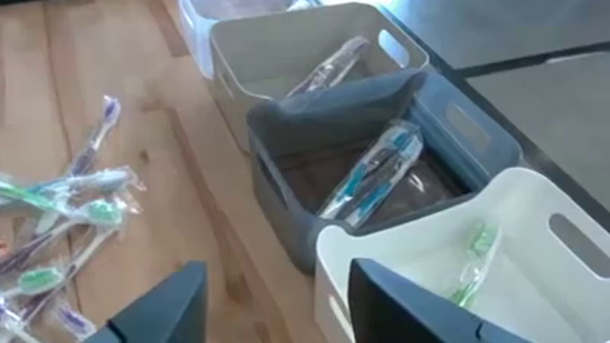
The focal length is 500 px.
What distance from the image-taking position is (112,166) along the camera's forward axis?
1.538ft

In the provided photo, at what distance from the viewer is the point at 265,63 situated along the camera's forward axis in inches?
22.26

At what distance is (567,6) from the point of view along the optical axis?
2.67m

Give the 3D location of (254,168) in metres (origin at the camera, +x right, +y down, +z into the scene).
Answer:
(-0.046, -0.002, 0.438)

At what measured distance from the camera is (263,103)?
427mm

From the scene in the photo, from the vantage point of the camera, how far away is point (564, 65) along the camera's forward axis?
2.28 m

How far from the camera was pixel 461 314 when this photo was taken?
82 mm

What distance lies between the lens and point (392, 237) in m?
0.39

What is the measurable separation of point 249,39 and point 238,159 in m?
0.13

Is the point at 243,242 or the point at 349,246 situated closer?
the point at 349,246

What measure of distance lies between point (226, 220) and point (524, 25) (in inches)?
95.68

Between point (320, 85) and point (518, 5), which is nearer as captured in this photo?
point (320, 85)

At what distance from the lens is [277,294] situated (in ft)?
1.29

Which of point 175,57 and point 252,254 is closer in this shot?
point 252,254

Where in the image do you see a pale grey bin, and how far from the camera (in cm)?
(314, 57), 59.0 cm

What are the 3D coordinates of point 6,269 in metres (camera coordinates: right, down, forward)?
(-0.238, 0.078, 0.368)

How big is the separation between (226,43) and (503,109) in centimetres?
169.9

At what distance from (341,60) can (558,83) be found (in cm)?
188.8
